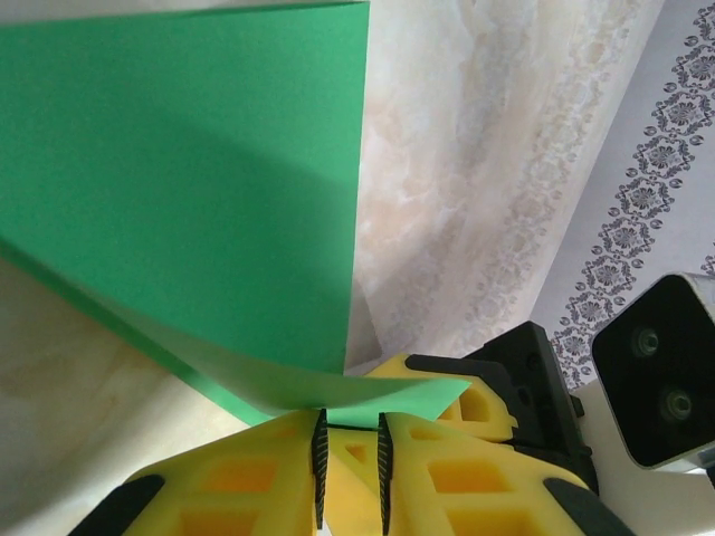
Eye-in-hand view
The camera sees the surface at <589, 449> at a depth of 5.7 inches.
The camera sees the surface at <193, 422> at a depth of 3.9 inches.
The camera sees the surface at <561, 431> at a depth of 5.5 inches.
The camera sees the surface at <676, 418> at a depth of 4.3 inches.
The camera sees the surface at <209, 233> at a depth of 3.2 inches.
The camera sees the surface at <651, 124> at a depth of 23.6 inches.
